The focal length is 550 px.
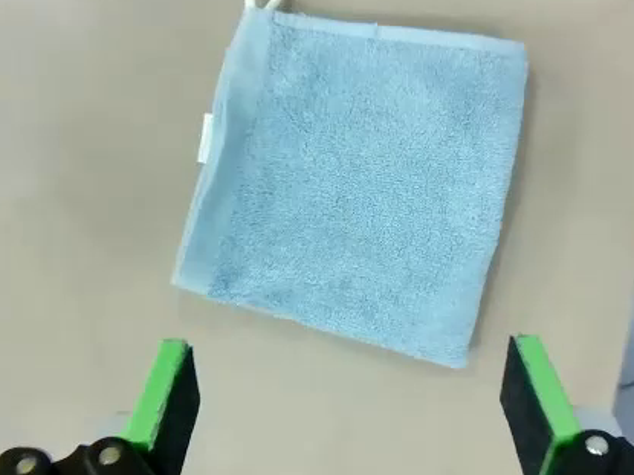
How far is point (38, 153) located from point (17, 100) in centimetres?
5.3

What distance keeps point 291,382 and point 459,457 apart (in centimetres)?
12.0

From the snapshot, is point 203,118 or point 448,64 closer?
point 448,64

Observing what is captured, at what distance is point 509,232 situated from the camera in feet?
0.971

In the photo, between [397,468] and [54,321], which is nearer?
[397,468]

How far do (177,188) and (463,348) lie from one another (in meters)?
0.210

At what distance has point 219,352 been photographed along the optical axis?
1.221ft

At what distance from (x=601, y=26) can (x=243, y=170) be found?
217 millimetres

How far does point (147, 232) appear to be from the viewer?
37.7 centimetres

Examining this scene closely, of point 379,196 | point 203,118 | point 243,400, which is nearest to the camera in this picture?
point 379,196

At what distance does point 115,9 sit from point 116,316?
0.748 ft

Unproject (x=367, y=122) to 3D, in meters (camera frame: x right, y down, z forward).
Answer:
(0.027, -0.061, 0.289)

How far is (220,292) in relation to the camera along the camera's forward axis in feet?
0.979

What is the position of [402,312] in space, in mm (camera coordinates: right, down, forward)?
(45, 40, 290)

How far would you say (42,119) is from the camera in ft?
1.306

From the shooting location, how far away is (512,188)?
0.292 m

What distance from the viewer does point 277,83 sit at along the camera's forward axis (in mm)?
303

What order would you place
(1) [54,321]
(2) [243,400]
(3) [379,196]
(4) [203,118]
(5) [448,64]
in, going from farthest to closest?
(1) [54,321], (2) [243,400], (4) [203,118], (3) [379,196], (5) [448,64]

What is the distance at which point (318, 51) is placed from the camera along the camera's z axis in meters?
0.293

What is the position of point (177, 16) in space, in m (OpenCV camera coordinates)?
(-0.094, -0.148, 0.343)

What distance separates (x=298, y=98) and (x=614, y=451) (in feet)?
0.827

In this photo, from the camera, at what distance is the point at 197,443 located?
1.289 ft
